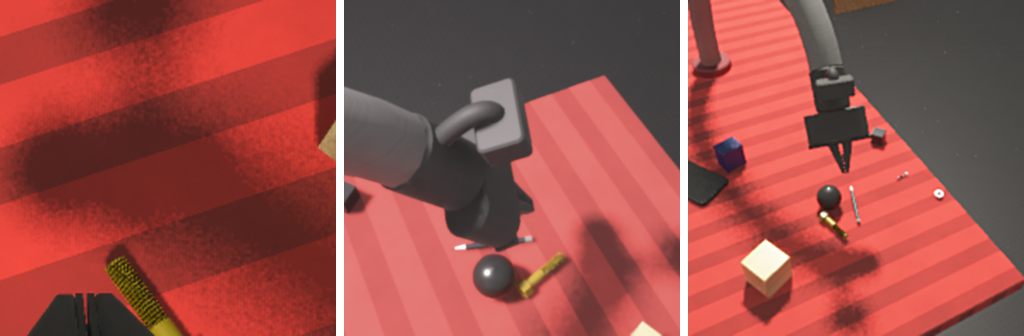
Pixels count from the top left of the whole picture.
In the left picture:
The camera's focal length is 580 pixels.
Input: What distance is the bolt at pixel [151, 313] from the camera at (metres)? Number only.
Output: 0.212
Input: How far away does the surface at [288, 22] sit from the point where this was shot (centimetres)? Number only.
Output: 28.8
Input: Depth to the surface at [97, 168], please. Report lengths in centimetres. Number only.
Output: 24.8
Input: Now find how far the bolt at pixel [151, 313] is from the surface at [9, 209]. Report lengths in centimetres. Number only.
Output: 7.4
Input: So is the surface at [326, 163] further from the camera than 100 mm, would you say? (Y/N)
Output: Y
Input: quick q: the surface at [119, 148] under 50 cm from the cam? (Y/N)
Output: Y
